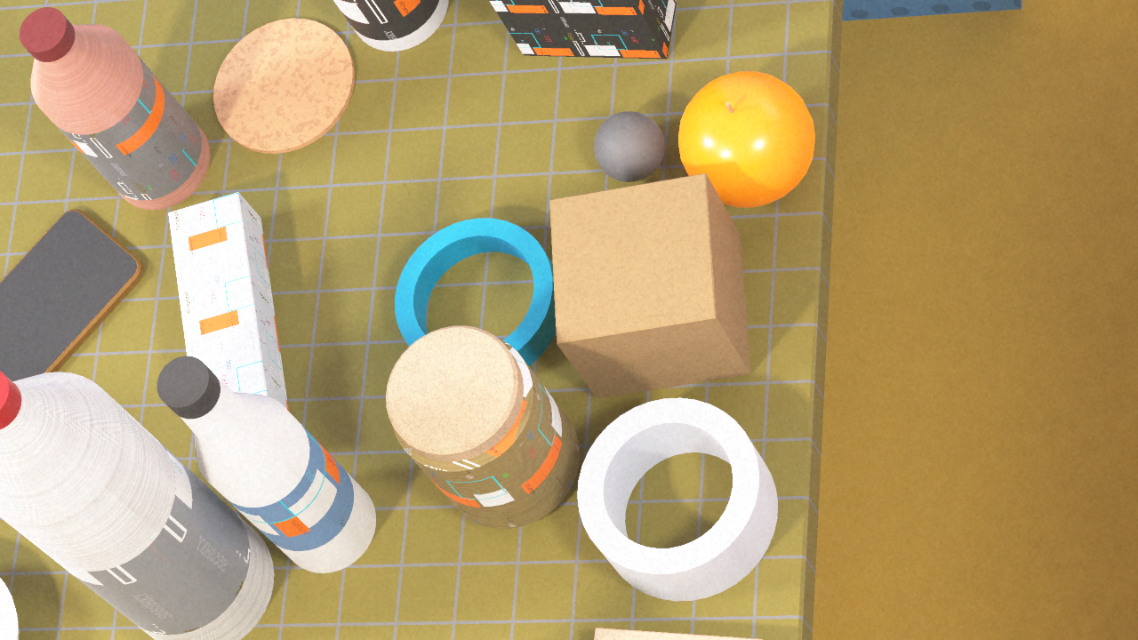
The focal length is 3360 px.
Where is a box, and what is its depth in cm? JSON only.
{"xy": [649, 286], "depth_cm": 191.0}
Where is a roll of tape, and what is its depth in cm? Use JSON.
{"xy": [653, 444], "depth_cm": 194.0}
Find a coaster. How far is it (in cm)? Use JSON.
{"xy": [284, 85], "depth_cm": 213.3}
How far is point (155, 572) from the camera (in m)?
1.880
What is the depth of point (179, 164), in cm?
209.7
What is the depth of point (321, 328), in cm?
206.0
